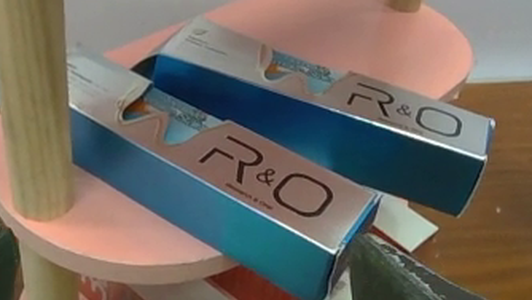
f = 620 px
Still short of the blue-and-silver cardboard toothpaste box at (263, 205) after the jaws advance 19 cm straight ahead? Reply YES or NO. NO.
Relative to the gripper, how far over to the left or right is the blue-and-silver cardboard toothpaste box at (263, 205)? Right 29 mm.
